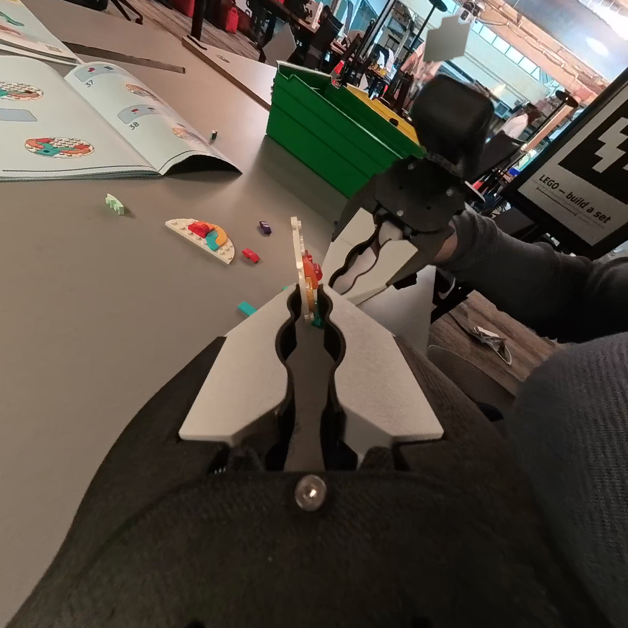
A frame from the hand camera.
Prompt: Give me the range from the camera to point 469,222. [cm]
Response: 28.4cm

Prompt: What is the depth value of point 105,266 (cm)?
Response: 18.3cm

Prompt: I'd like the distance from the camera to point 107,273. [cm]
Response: 18.0cm

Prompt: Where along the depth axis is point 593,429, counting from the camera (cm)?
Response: 14.6cm

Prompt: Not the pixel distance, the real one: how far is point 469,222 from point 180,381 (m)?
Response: 0.316m

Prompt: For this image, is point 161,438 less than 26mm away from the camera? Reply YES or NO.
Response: NO

